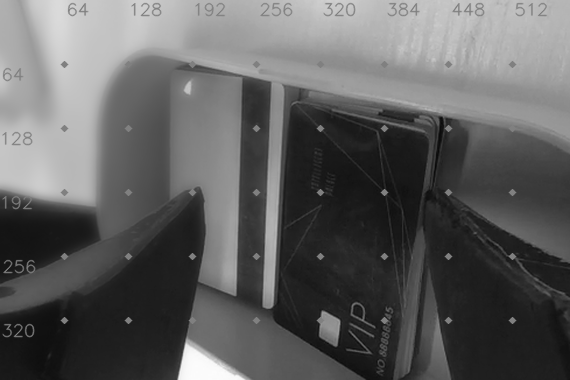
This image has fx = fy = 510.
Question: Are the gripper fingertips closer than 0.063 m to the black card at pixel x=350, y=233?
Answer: Yes.

